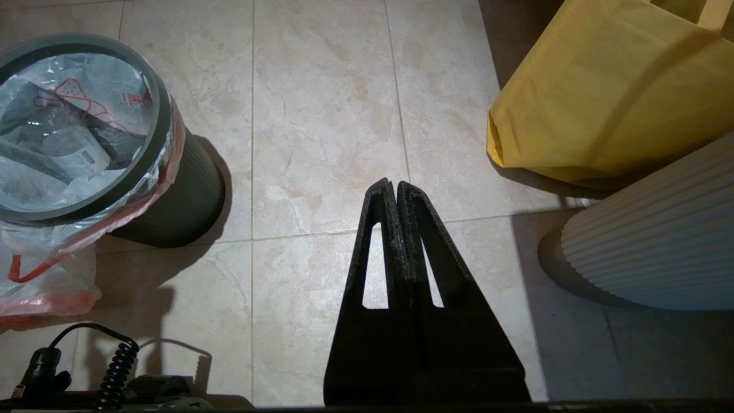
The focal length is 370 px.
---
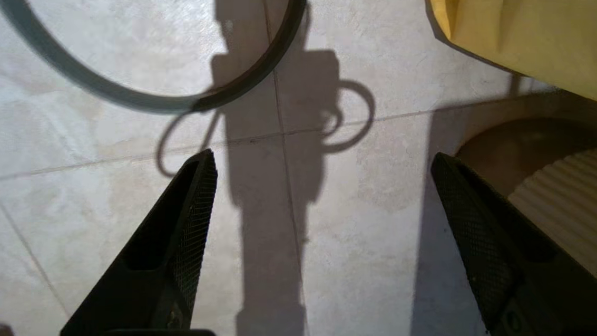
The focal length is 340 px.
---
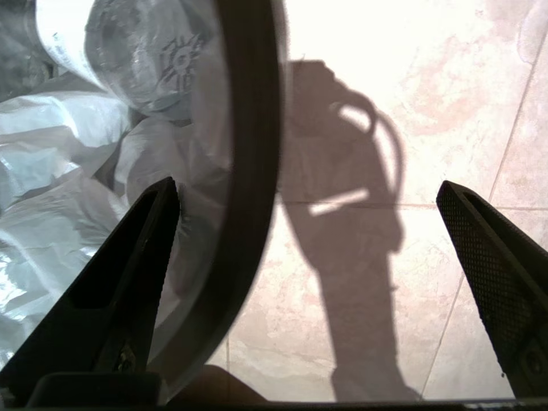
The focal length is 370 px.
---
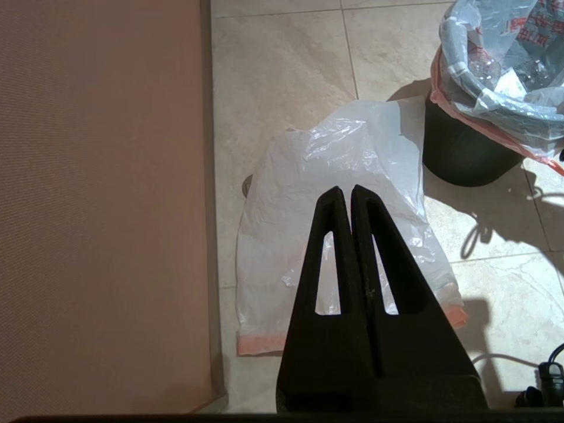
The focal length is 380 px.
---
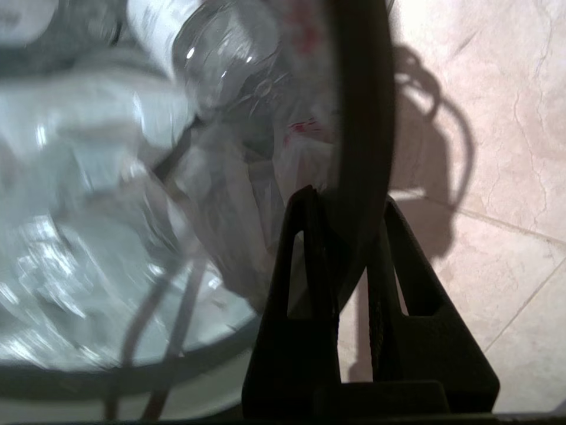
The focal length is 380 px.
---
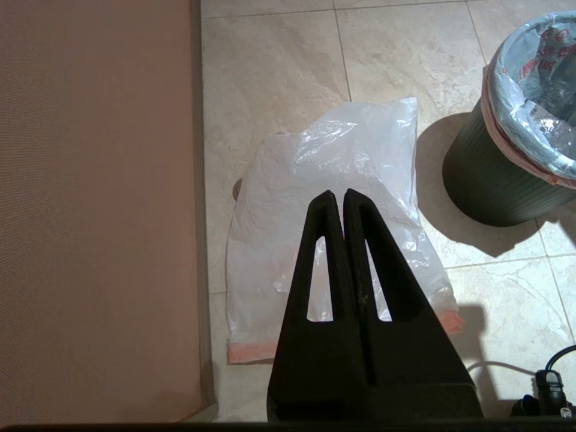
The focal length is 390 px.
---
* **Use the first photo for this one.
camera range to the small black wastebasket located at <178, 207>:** 0.573 metres
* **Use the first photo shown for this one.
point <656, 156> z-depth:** 0.534 metres
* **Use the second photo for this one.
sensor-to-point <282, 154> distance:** 0.389 metres
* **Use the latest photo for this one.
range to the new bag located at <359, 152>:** 0.560 metres
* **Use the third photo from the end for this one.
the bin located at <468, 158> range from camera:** 0.622 metres
